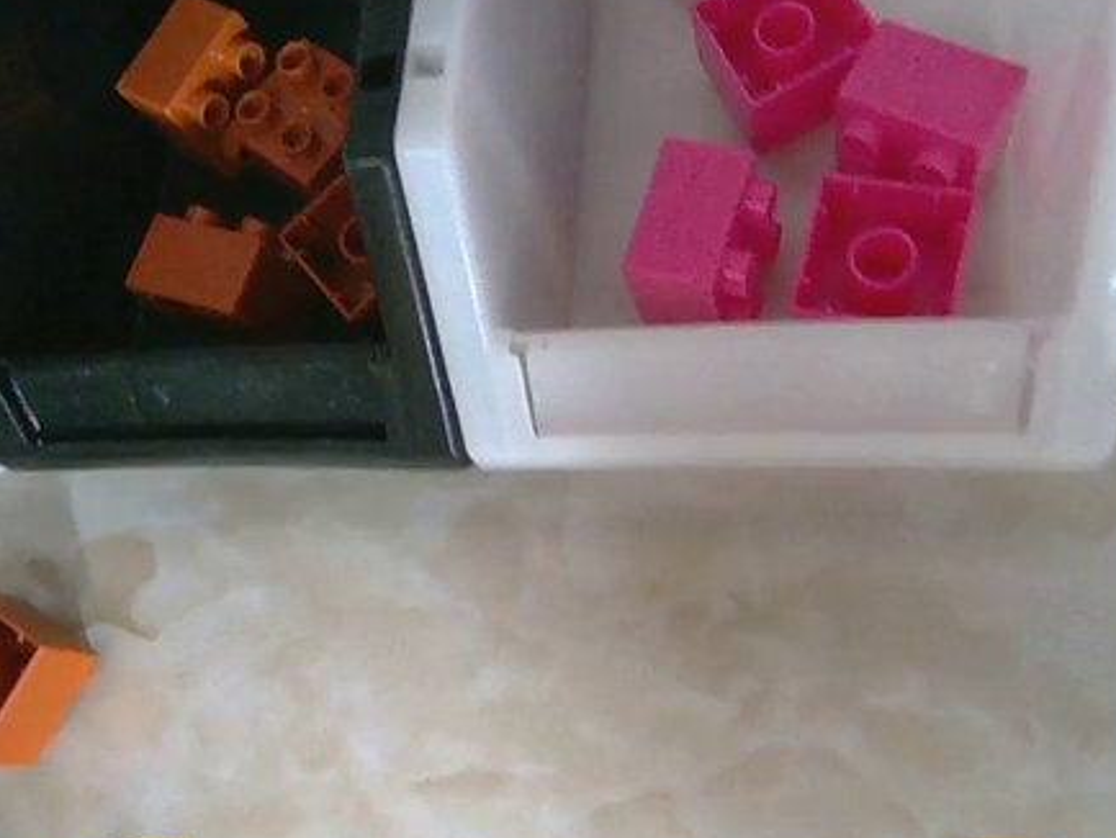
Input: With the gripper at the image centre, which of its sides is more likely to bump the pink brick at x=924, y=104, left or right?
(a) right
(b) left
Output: a
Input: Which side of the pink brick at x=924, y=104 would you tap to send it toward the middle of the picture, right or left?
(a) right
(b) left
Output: a
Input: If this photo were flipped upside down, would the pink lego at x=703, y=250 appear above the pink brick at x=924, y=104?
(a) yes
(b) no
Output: a
